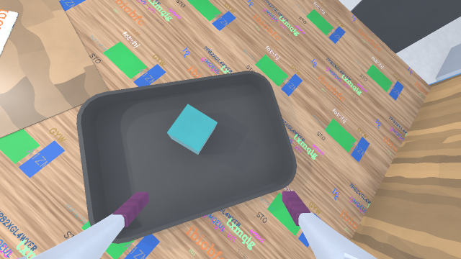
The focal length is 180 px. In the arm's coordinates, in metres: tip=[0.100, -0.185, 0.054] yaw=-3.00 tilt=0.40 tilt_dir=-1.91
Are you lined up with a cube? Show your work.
Cube: pixel (191, 129)
Where the gripper would land: (204, 182)
Gap right in the picture ≈ -0.021 m
Gap up in the picture ≈ 0.068 m
Picture right, in the arm's axes = (cos(yaw), sin(yaw)) = (cos(-3.00), sin(-3.00)) = (-0.990, -0.141)
Picture up, in the arm's axes = (-sin(yaw), cos(yaw)) = (0.141, -0.990)
Move = gap right * picture right + gap up * picture up = -0.021 * (-0.990, -0.141) + 0.068 * (0.141, -0.990) = (0.030, -0.064) m
Target = tip + move = (0.100, -0.185) + (0.030, -0.064) = (0.130, -0.249) m
Length of the move = sqrt(0.030^2 + (-0.064)^2) = 0.071 m
Lined up (within 0.02 m)? 0.071 >= 0.02, so no
